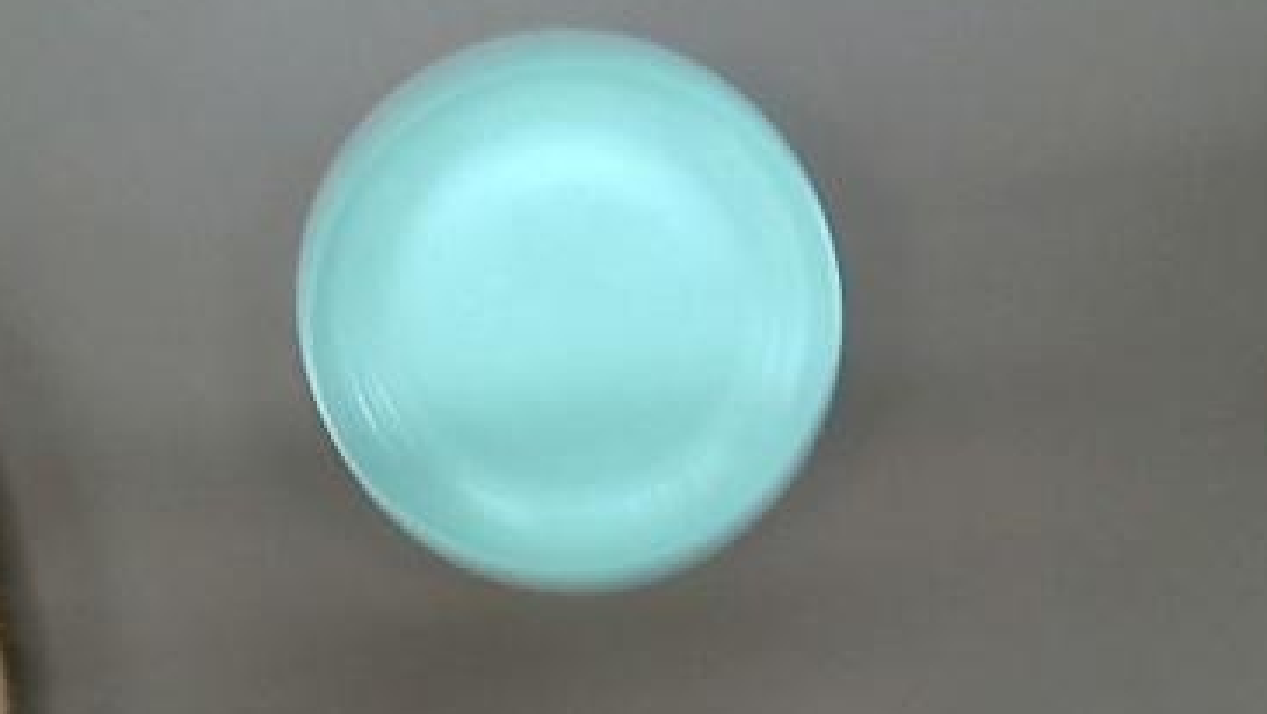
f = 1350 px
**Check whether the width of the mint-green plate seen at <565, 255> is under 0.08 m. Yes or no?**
no

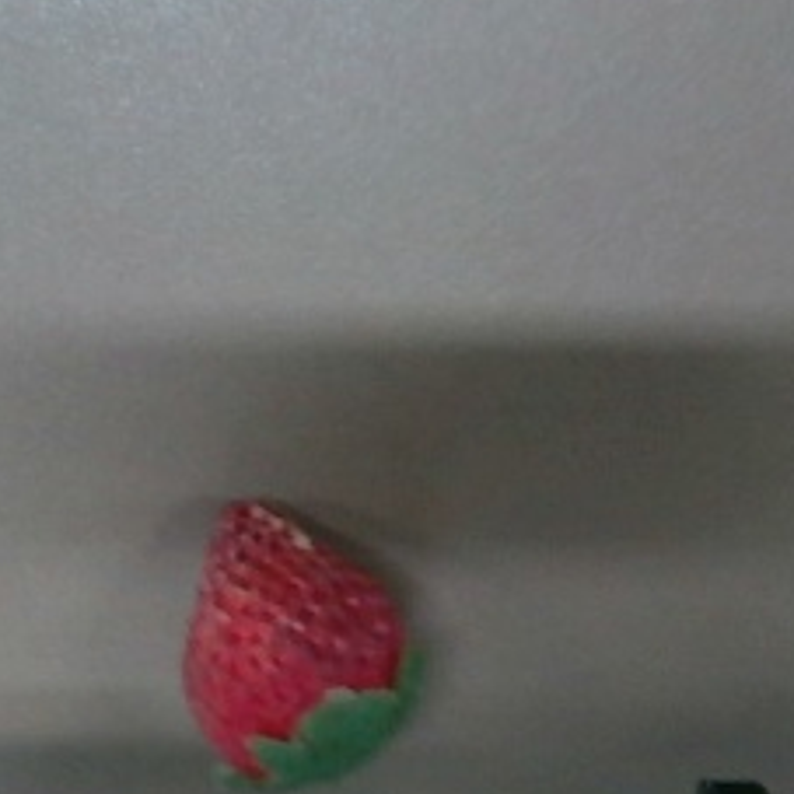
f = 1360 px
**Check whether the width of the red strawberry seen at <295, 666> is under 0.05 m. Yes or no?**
yes

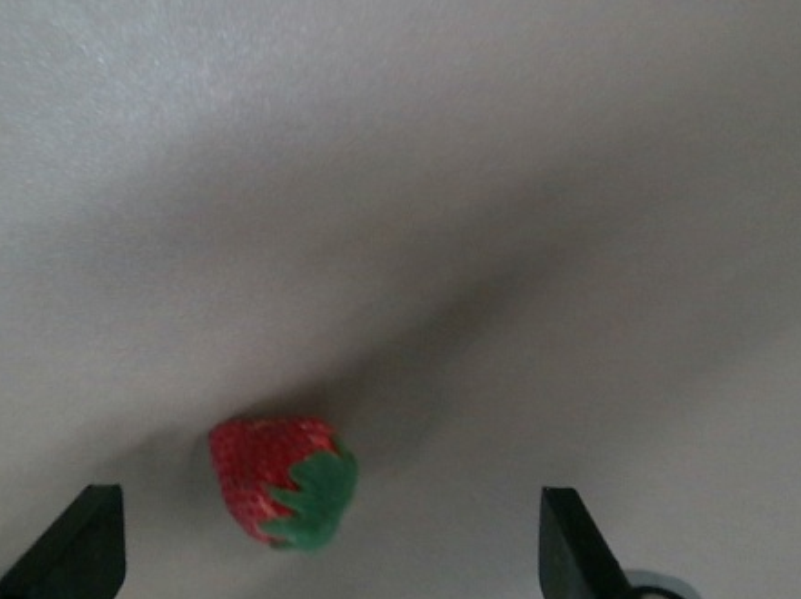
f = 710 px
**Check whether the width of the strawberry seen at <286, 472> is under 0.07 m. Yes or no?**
yes

